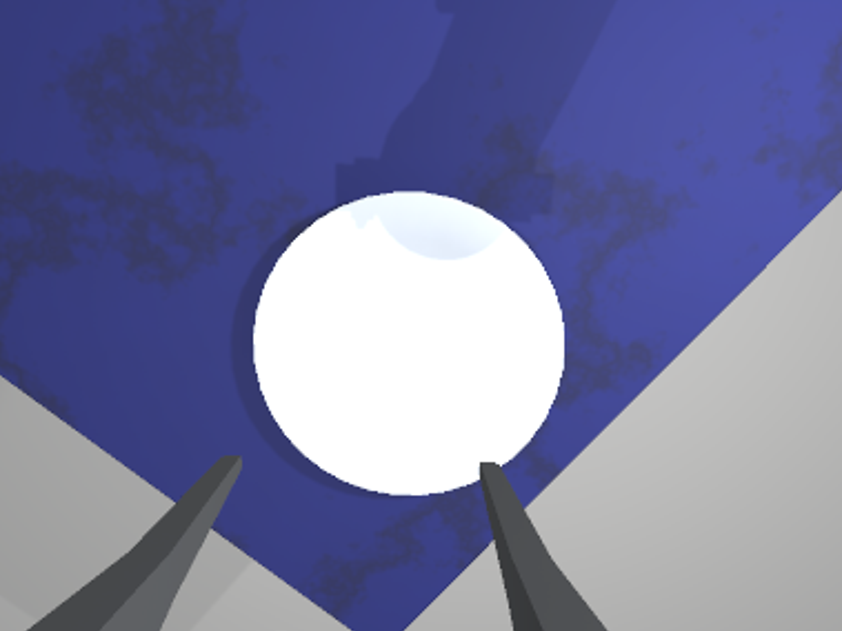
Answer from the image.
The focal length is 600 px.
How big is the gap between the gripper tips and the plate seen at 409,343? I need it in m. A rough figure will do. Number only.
0.31
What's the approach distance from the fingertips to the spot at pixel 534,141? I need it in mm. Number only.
311
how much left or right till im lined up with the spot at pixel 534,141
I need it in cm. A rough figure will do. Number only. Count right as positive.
+11
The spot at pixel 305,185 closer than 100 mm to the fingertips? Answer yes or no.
No
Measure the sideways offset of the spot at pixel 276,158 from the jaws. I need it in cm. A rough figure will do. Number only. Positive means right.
-8
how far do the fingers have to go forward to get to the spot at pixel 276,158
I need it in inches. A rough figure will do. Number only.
12
